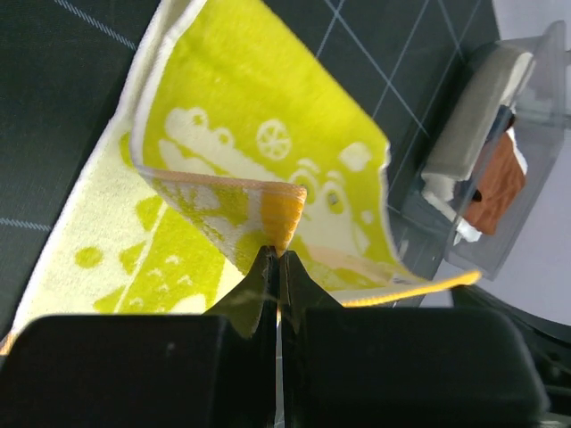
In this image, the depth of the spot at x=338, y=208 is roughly 347 mm.
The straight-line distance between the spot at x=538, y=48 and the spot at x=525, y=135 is 337 mm.
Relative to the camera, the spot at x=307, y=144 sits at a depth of 301 mm.
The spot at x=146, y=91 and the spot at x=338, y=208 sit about 208 mm from each other.
